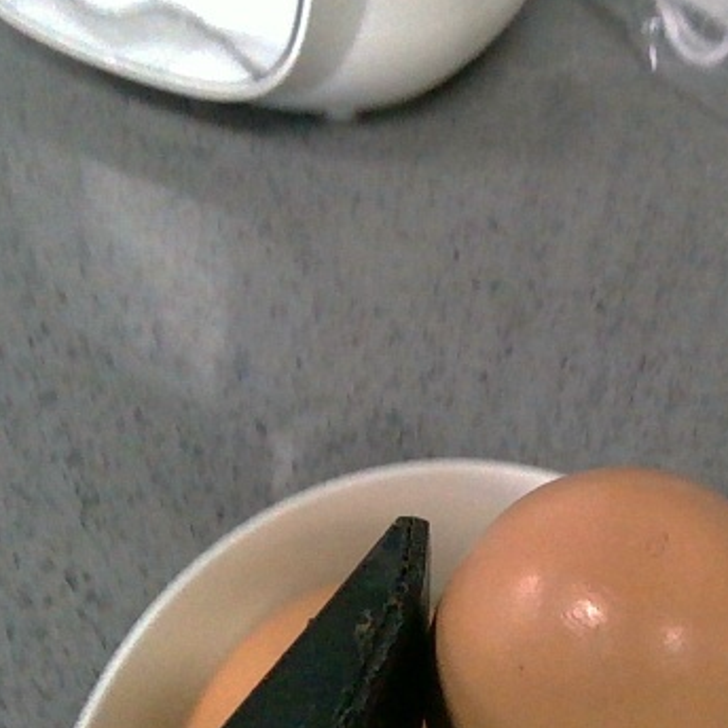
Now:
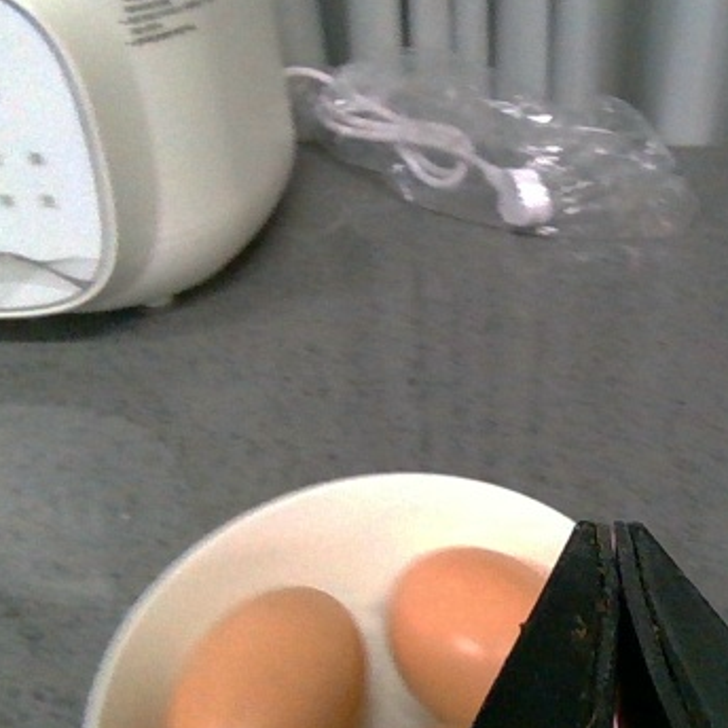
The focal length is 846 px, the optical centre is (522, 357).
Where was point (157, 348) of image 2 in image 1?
[323, 168]
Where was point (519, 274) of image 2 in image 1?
out of view
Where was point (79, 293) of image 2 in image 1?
[252, 80]
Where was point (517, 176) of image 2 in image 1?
out of view
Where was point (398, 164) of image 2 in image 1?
[653, 19]
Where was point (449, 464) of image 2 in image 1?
[615, 435]
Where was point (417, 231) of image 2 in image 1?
[653, 109]
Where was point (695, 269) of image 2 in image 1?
out of view
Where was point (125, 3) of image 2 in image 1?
out of view
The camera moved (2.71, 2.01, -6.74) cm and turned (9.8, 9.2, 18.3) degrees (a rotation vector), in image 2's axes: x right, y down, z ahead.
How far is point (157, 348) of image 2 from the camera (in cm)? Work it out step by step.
Same point in image 1: (323, 168)
Lens distortion: small
Corrected for the turn = (323, 168) rotated by (-9.8, -9.2, -18.3) degrees = (150, 404)
Disparity in y = 404 − 348 = 56 px
Pixels from centre = 404 − 357 = 47 px
Depth = (focal length × move down − pixels from centre × move ahead) ÷ disparity = (846 × 2.01 − 47 × (-6.74)) ÷ 56 = (1700.46 − (-316.78)) ÷ 56 = 2017.24 ÷ 56 = 36.0 cm
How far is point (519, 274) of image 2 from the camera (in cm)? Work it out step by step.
Same point in image 1: out of view, so can't triangulate
Depth ≈ 43.0 cm
